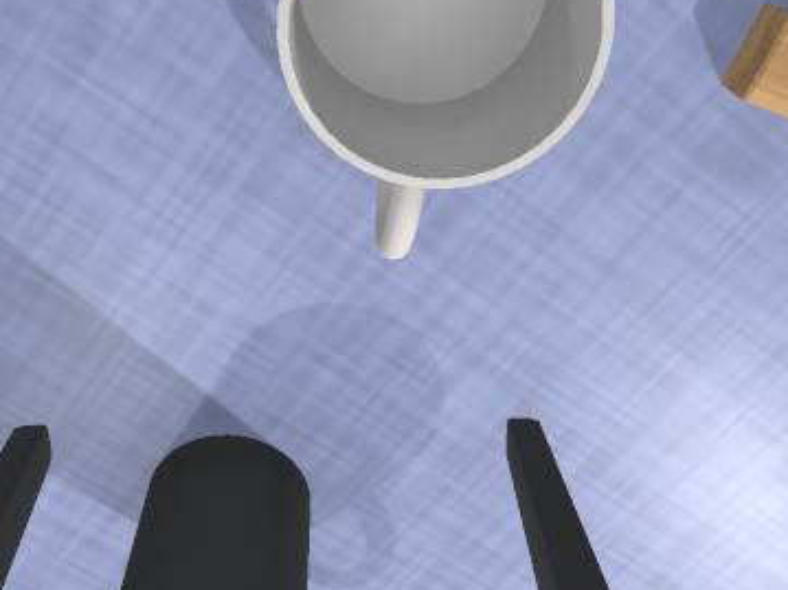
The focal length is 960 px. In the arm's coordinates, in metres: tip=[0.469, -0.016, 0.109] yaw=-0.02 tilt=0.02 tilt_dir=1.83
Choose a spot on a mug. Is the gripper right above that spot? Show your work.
Mug: at (442, 20)
Going straight down, the gripper lands at: (312, 81)
Offset right in the image ≈ 0.045 m
Offset up in the image ≈ 0.022 m
Image right, in the arm's axes = (cos(yaw), sin(yaw)) = (cos(-0.02), sin(-0.02)) = (1.000, -0.020)
Image up, in the arm's axes = (-sin(yaw), cos(yaw)) = (0.020, 1.000)
Move = offset right * image right + offset up * image up = 0.045 * (1.000, -0.020) + 0.022 * (0.020, 1.000) = (0.045, 0.021) m
Target = tip + move = (0.469, -0.016) + (0.045, 0.021) = (0.514, 0.005) m
Length of the move = sqrt(0.045^2 + 0.021^2) = 0.050 m
Lined up (within 0.02 m)? 0.050 >= 0.02, so no
